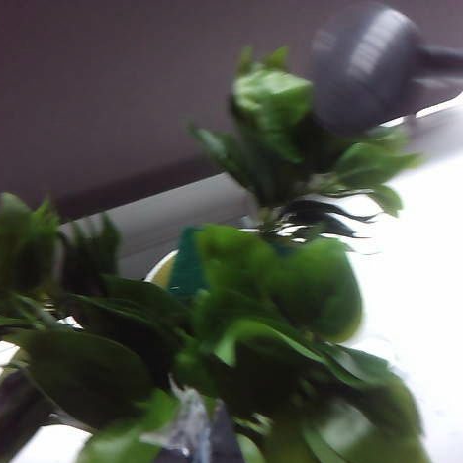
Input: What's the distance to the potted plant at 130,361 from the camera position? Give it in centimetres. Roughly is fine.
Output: 21
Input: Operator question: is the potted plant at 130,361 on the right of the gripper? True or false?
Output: False
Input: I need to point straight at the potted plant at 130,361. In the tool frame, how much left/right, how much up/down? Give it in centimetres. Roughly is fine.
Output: left by 5, down by 7
